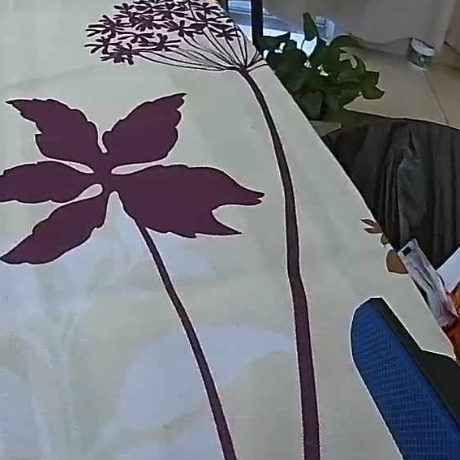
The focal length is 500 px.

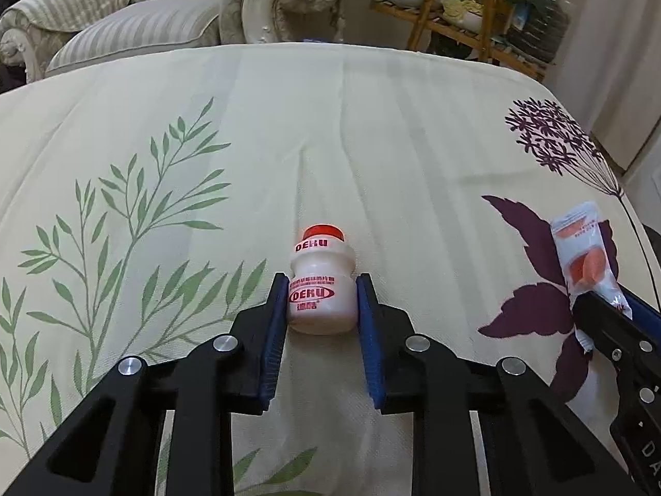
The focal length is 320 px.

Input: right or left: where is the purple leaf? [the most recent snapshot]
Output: right
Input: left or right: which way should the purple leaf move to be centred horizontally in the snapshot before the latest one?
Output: right
